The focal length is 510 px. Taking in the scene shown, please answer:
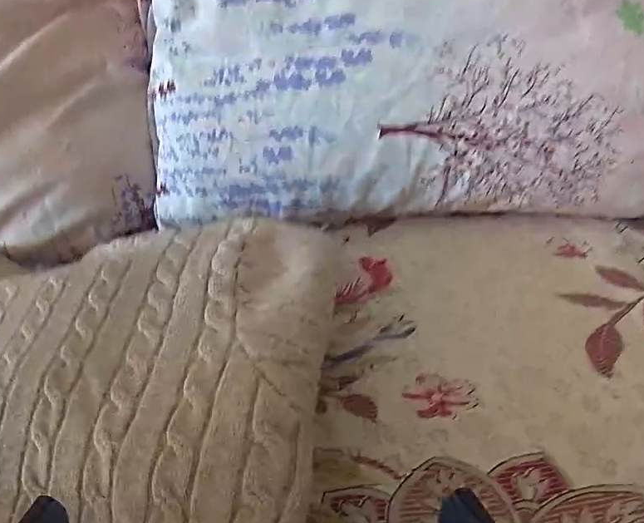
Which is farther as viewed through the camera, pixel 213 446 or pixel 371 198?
pixel 371 198

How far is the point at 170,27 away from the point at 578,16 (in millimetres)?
241

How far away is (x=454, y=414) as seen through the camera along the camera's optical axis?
19.1 centimetres

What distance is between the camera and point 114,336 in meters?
0.188

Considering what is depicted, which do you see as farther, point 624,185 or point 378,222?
point 378,222

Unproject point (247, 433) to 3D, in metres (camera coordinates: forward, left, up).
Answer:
(0.141, 0.021, -0.049)

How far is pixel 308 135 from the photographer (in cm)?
28.3

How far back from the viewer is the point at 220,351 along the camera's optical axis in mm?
172

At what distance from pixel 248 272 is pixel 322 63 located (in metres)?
0.132

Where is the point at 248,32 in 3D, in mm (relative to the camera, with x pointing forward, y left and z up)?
(275, 38, 135)

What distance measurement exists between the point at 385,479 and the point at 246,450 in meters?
0.061

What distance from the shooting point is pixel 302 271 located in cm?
21.4

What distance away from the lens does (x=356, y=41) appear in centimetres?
26.6

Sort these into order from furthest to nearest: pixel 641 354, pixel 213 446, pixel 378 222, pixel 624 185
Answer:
pixel 378 222 → pixel 624 185 → pixel 641 354 → pixel 213 446

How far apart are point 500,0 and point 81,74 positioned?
26.3cm

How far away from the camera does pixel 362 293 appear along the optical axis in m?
0.266

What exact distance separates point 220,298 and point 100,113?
0.195 metres

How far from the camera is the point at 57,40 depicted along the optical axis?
0.947 ft

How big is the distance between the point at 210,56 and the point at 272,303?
0.568 feet

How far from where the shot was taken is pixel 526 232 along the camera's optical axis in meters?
0.297

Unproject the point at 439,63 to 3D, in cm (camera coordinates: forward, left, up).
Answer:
(26.1, -6.6, 10.9)

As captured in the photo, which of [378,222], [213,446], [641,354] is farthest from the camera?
[378,222]

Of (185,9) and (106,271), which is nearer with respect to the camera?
(106,271)
